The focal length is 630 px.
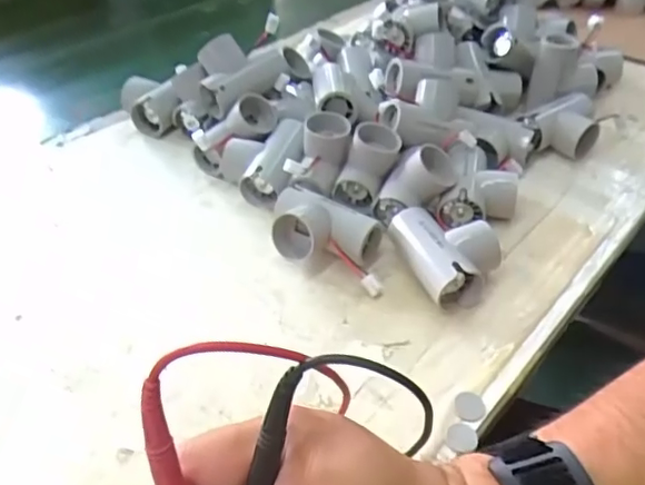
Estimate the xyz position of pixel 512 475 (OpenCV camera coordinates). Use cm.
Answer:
(7.6, 9.3, 25.0)

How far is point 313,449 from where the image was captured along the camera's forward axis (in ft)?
0.77

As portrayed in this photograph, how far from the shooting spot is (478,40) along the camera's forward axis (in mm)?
597

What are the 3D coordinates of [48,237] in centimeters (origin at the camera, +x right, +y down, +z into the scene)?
(-20.6, -0.4, 47.0)

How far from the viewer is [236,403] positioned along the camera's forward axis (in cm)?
35.5

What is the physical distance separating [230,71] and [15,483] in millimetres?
356

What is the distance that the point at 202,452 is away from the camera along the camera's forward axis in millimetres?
239

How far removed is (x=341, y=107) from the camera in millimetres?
497

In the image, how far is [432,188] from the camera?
45.4 cm

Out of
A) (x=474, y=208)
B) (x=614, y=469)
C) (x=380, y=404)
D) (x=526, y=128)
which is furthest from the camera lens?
(x=526, y=128)

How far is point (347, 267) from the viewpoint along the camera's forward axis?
434 millimetres

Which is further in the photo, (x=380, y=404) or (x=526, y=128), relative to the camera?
(x=526, y=128)

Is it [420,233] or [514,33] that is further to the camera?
[514,33]

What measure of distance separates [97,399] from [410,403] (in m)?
0.18

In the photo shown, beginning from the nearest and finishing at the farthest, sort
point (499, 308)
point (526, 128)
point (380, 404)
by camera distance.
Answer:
point (380, 404), point (499, 308), point (526, 128)

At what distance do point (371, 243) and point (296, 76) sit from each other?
213 millimetres

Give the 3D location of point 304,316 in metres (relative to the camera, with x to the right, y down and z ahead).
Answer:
(-0.012, 0.048, 0.407)

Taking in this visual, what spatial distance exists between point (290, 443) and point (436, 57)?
1.277ft

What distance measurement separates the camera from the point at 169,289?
0.41 meters

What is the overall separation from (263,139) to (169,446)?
1.087 feet

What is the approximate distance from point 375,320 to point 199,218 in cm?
16.4

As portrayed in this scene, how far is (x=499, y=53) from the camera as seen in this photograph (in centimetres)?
58.3

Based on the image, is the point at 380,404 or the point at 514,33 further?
the point at 514,33
